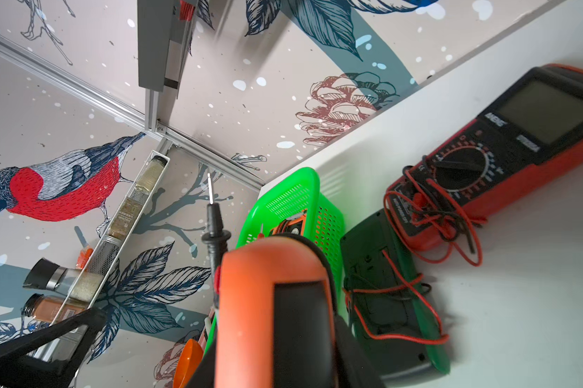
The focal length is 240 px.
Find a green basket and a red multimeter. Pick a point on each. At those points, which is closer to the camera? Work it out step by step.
Green basket: at (296, 195), depth ~ 43.7 cm
Red multimeter: at (548, 125), depth ~ 19.0 cm
Compare the depths: 19.0 < 43.7
Answer: red multimeter
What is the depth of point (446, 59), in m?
0.38
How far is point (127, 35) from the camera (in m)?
0.53
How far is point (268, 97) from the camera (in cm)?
57.7
